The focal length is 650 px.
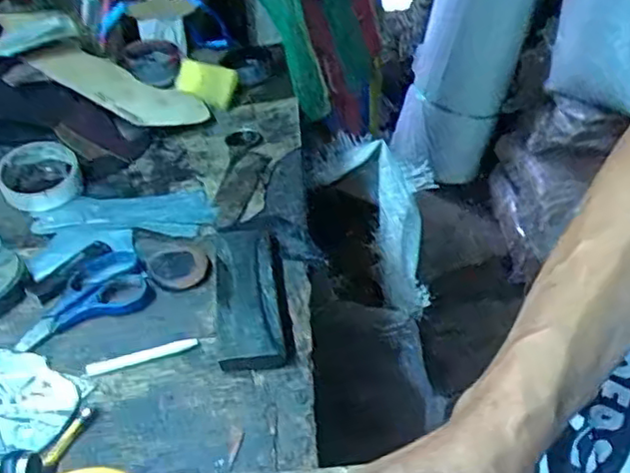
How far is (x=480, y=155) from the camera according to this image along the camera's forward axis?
2009mm

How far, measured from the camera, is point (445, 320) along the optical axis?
1694mm

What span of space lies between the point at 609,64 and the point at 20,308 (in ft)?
4.98

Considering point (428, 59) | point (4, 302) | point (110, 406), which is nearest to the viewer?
point (110, 406)

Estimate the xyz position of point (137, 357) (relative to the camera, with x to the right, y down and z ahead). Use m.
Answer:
(-0.139, 0.095, 0.509)

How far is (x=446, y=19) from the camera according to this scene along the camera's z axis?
177.8 cm

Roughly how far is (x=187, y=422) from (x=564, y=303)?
27.4 cm

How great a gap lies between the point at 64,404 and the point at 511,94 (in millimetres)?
1754

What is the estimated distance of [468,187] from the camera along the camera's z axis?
2.02 meters

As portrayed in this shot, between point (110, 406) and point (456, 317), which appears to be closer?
point (110, 406)

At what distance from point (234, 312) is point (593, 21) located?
1383 millimetres

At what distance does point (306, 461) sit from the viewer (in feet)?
1.45

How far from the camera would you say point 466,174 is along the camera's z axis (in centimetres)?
201.8

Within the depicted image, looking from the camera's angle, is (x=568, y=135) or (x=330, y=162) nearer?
(x=330, y=162)

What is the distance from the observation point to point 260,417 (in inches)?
18.36

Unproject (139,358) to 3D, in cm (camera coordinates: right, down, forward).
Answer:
(-13.7, 9.5, 50.8)

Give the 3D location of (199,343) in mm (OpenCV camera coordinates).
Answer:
(-92, 85, 517)

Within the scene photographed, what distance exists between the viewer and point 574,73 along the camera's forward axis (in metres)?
1.63

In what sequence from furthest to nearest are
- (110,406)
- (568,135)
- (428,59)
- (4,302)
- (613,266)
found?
(428,59)
(568,135)
(4,302)
(110,406)
(613,266)

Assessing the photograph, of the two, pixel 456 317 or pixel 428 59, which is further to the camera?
pixel 428 59

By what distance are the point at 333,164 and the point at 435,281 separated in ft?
3.10

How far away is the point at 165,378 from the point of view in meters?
0.49

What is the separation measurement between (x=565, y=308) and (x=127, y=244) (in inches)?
16.16
